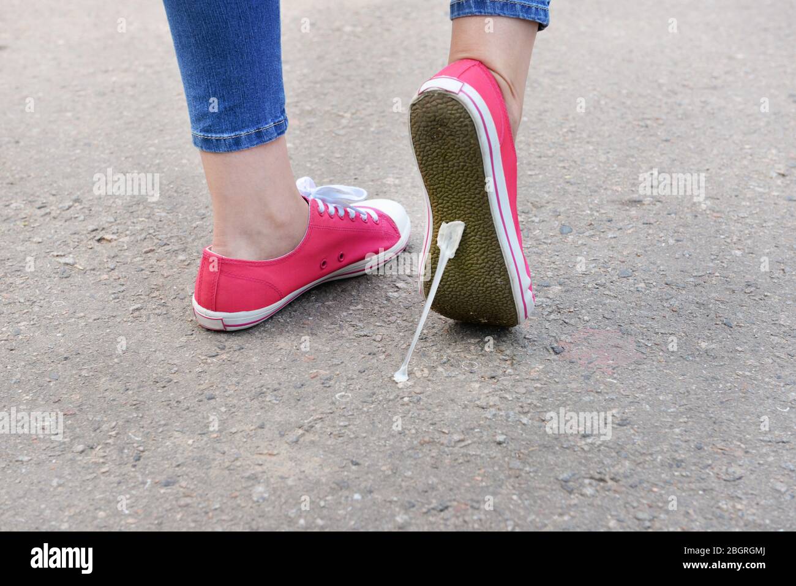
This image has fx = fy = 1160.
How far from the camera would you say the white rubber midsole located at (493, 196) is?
Approximately 37.9 inches.
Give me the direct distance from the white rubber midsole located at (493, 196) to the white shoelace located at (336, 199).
Approximately 10.7 inches.
